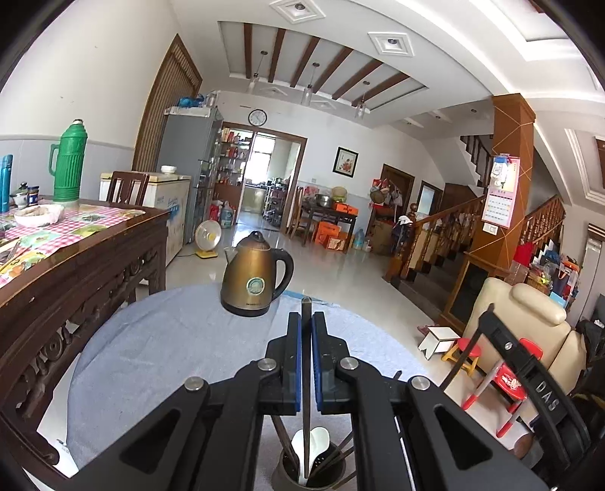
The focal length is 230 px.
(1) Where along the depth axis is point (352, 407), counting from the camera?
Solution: ~0.2 ft.
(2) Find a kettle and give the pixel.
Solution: (255, 281)
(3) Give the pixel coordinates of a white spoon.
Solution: (316, 450)
